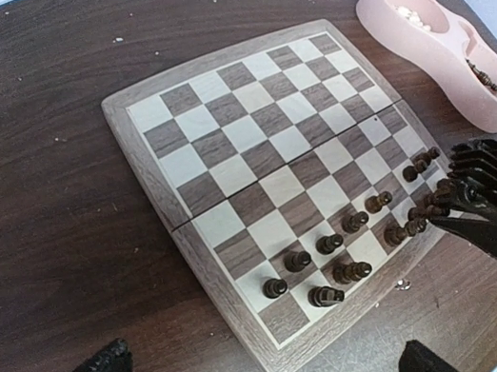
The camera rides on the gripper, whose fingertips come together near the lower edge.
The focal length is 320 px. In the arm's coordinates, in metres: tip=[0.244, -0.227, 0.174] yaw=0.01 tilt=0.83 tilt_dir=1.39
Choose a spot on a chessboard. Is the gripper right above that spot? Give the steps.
Chessboard: at (258, 144)
Going straight down, the gripper lands at: (226, 336)
Error right in the picture: about 0.019 m
Error up in the picture: about 0.161 m
Picture right, in the arm's axes = (cos(yaw), sin(yaw)) = (cos(0.01), sin(0.01)) = (1.000, 0.010)
Picture up, in the arm's axes = (-sin(yaw), cos(yaw)) = (-0.010, 1.000)
Move = error right * picture right + error up * picture up = 0.019 * (1.000, 0.010) + 0.161 * (-0.010, 1.000) = (0.017, 0.161) m
New position = tip + move = (0.244, -0.227) + (0.017, 0.161) = (0.261, -0.066) m
Length of the move = sqrt(0.017^2 + 0.161^2) = 0.162 m
Lined up (within 0.02 m)? 0.162 >= 0.02, so no
